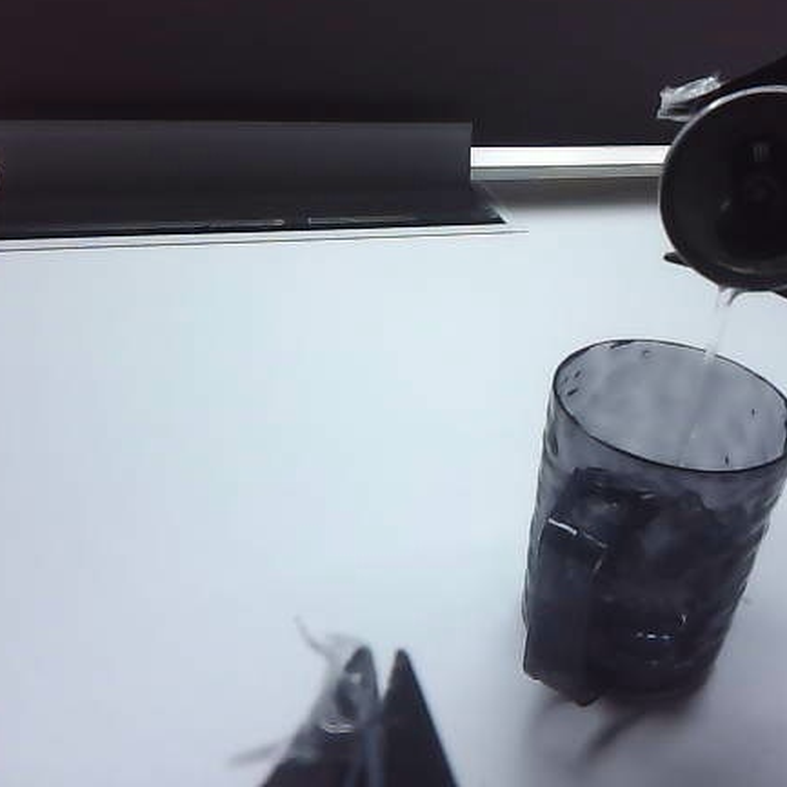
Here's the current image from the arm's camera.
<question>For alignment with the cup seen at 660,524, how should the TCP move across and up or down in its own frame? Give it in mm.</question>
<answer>right by 66 mm, then down by 78 mm</answer>
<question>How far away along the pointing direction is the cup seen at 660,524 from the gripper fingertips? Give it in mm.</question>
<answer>118 mm</answer>
